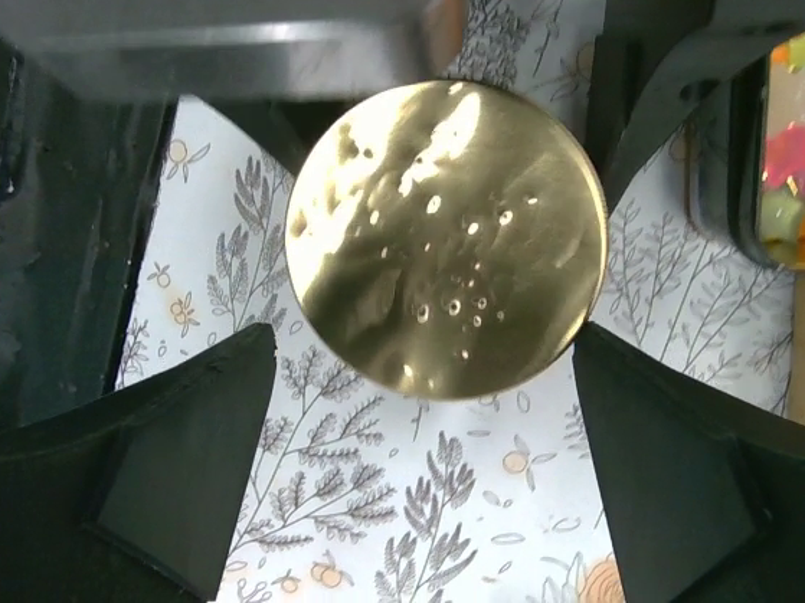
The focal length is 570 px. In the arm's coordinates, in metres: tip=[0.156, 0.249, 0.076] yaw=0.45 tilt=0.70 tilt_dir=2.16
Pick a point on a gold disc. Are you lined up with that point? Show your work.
Gold disc: pixel (445, 232)
Spot straight below the gripper: (423, 336)
Offset right in the picture: about 0.007 m
Offset up in the picture: about 0.028 m
Picture right, in the arm's axes = (cos(yaw), sin(yaw)) = (cos(0.45), sin(0.45)) = (0.900, 0.435)
Picture up, in the arm's axes = (-sin(yaw), cos(yaw)) = (-0.435, 0.900)
Move = offset right * picture right + offset up * picture up = 0.007 * (0.900, 0.435) + 0.028 * (-0.435, 0.900) = (-0.006, 0.028) m
Goal = tip + move = (0.156, 0.249) + (-0.006, 0.028) = (0.150, 0.277) m
Distance to move = sqrt((-0.006)^2 + 0.028^2) = 0.029 m
Lined up (within 0.02 m)? 0.029 >= 0.02, so no
